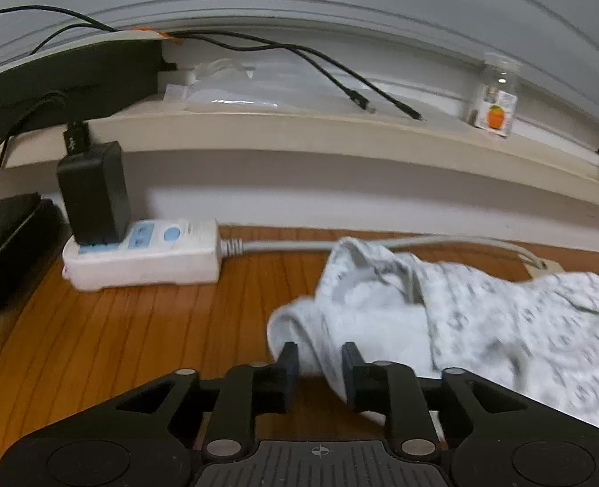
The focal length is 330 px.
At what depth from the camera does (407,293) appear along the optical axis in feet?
0.65

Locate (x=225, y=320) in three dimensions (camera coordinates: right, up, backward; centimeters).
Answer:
(-4.7, -4.9, -20.4)

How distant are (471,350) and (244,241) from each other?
0.594 ft

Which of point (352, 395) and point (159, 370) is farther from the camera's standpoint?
point (159, 370)

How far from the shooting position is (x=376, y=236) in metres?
0.30

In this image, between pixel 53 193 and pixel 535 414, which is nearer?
pixel 535 414

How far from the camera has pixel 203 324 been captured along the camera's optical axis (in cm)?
20.0

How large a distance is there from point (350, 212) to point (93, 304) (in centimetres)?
23.0

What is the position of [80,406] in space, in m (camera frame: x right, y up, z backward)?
(-0.122, -0.086, -0.137)

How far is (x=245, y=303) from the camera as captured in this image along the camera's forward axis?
0.719ft

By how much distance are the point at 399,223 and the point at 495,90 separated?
172 mm

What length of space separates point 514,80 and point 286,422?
36.1 centimetres

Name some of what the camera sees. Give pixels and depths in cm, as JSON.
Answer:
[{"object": "wooden counter", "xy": [114, 321], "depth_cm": 19.1}]

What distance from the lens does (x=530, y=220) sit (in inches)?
12.65

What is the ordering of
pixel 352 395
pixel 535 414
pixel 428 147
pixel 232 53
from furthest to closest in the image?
pixel 232 53, pixel 428 147, pixel 352 395, pixel 535 414

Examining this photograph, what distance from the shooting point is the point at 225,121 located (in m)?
0.21

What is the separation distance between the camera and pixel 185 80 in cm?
30.2

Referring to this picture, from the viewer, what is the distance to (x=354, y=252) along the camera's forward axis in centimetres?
22.9
